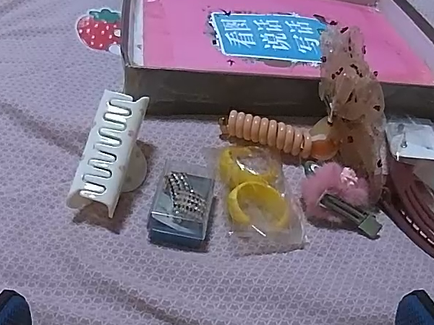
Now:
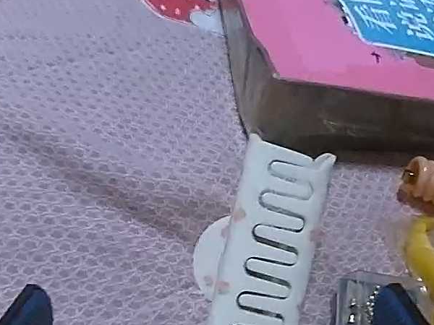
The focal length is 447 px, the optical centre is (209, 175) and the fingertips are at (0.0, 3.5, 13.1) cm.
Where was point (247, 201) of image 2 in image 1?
[97, 118]
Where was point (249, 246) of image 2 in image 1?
[97, 137]
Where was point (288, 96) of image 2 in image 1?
[137, 76]
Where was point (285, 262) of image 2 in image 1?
[114, 145]
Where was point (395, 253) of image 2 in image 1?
[212, 166]
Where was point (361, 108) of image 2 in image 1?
[192, 82]
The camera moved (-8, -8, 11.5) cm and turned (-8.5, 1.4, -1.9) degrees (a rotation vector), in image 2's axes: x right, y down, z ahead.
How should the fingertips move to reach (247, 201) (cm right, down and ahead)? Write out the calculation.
In image 1: (97, 118)
Lens distortion: small
With the camera's turn undone = (97, 118) rotated by (8.5, -1.4, 1.9) degrees = (85, 44)
Disparity in x = 85 − 247 = -162 px
Pixels from centre = 85 − 209 = -124 px
Depth = (focal length × move right − pixels from centre × move ahead) ÷ disparity = (447 × (-8) − (-124) × 11.5) ÷ (-162) = (-3576 − (-1426)) ÷ (-162) = -2150 ÷ (-162) = 13.3 cm
Right of the camera = (x − centre x) × depth ÷ focal length = (247 − 209) × 13.3 ÷ 447 = 1.1 cm
Down from the camera = (y − centre y) × depth ÷ focal length = (201 − 175) × 13.3 ÷ 447 = 0.8 cm
Offset = (right, down, depth) − fingertips = (1.1, 0.8, 13.3) − (0.0, 3.5, 13.1) = (1.1, -2.7, 0.2) cm
Would closing now pinch that exact spot? no
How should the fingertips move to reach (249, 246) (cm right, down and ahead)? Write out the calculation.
In image 1: (97, 137)
Lens distortion: small
With the camera's turn undone = (97, 137) rotated by (8.5, -1.4, 1.9) degrees = (85, 64)
Disparity in y = 64 − 246 = -182 px
Pixels from centre = 64 − 175 = -111 px
Depth = (focal length × move down − pixels from centre × move ahead) ÷ disparity = (447 × (-8) − (-111) × 11.5) ÷ (-182) = (-3576 − (-1276.5)) ÷ (-182) = -2299.5 ÷ (-182) = 12.6 cm
Right of the camera = (x − centre x) × depth ÷ focal length = (249 − 209) × 12.6 ÷ 447 = 1.1 cm
Down from the camera = (y − centre y) × depth ÷ focal length = (246 − 175) × 12.6 ÷ 447 = 2.0 cm
Offset = (right, down, depth) − fingertips = (1.1, 2.0, 12.6) − (0.0, 3.5, 13.1) = (1.1, -1.5, -0.5) cm
Would closing now pinch that exact spot? maybe
